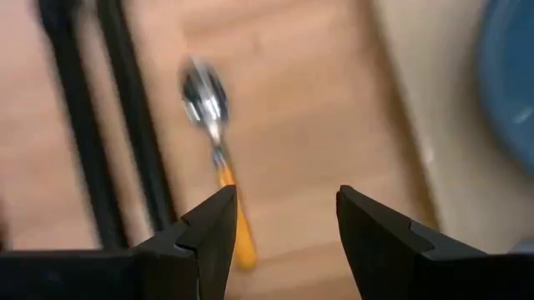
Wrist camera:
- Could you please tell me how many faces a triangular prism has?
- A triangular prism has five faces.
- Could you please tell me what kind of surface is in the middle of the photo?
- It is a flat, light brown surface that looks like wood.
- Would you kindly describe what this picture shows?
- A blurry view past two black gripper jaws shows a spoon with a metal bowl and a yellow-orange handle on a light brown surface, with two long dark bars on the left and part of a blue round object on the right.
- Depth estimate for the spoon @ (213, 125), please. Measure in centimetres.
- 25cm
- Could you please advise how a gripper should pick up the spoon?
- It would be best to close the jaws gently across the narrow handle and lift it slowly.
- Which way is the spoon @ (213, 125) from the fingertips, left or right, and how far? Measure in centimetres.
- 6cm left
